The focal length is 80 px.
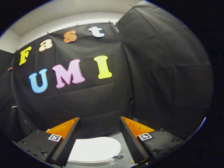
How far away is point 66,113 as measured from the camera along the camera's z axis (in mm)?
817

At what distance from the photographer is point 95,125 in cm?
94.5

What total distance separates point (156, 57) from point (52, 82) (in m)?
1.19

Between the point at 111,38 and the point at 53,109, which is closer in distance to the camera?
the point at 53,109

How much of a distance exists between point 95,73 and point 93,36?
65.6 centimetres

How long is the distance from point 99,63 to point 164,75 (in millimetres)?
739

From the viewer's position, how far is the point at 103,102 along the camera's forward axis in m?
0.94

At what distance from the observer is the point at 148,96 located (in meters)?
0.80

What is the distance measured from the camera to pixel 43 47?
664 millimetres

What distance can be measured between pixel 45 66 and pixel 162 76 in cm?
133.7

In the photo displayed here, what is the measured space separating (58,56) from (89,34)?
0.58 metres

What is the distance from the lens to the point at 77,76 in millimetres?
839

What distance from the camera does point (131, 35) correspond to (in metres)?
0.75

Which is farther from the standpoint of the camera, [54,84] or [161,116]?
[54,84]

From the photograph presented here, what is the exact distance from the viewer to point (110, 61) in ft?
3.12

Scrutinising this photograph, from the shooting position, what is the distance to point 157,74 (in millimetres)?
644

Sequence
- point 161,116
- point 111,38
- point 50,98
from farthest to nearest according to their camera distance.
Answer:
point 111,38, point 50,98, point 161,116

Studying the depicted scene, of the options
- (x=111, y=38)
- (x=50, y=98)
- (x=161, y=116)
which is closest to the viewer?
(x=161, y=116)

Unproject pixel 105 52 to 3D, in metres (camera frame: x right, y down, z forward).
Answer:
(-0.070, -0.475, 0.940)

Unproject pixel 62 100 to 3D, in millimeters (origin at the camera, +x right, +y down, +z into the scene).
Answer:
(-606, 235, 792)

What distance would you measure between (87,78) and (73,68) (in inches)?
8.81

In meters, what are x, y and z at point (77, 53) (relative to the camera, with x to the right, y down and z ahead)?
(-0.420, -0.446, 0.830)

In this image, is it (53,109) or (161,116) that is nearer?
(161,116)
